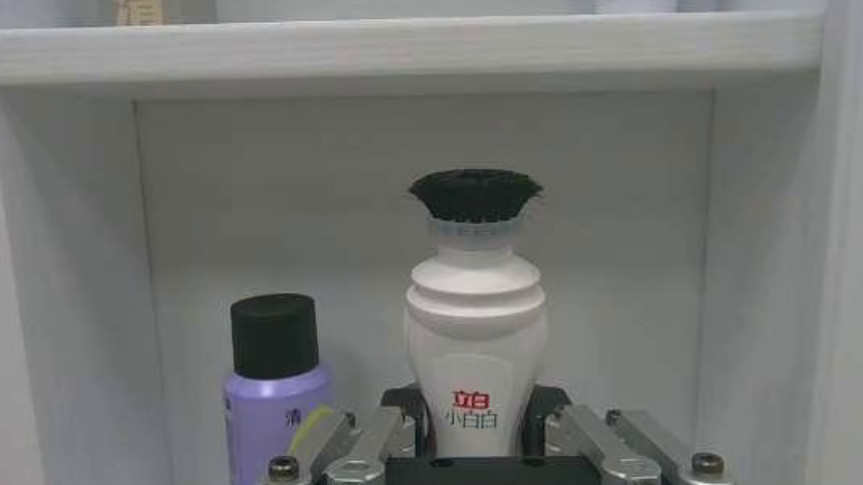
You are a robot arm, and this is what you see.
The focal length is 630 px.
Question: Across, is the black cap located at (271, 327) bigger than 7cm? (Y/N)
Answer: N

